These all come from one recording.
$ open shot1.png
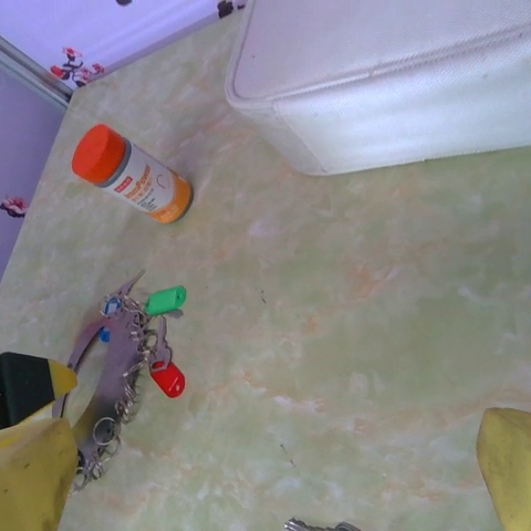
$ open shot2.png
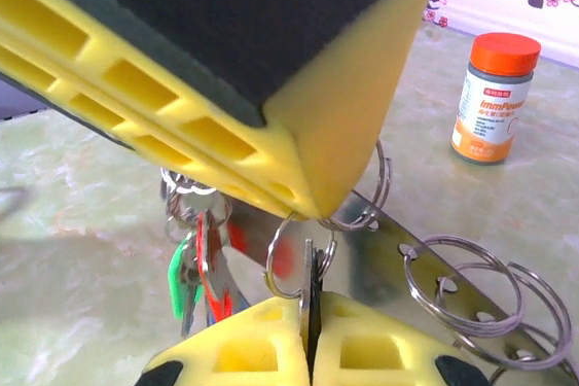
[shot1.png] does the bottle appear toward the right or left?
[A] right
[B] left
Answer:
B
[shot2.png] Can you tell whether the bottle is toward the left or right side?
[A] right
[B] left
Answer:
A
